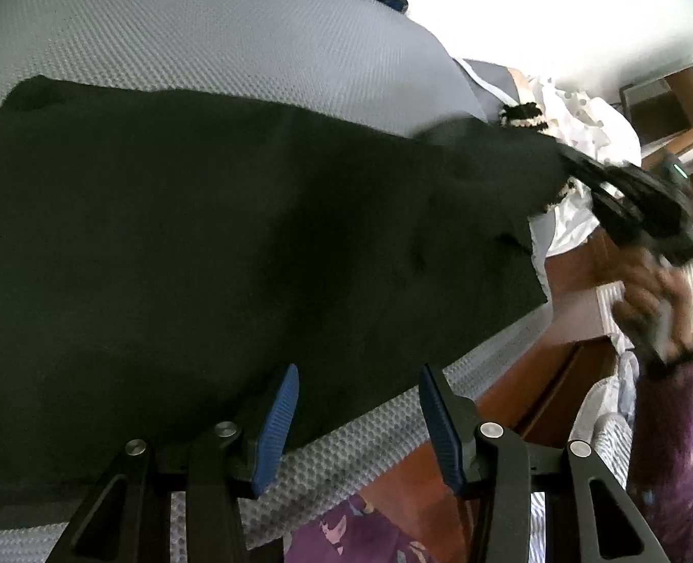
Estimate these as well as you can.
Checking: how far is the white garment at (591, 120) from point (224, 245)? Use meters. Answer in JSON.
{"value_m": 1.149}

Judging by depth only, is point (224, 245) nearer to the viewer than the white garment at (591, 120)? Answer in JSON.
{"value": true}

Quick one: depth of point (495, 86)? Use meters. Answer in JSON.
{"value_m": 0.631}

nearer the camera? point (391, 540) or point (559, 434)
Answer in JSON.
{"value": "point (391, 540)"}

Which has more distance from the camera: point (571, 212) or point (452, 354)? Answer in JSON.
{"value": "point (571, 212)"}

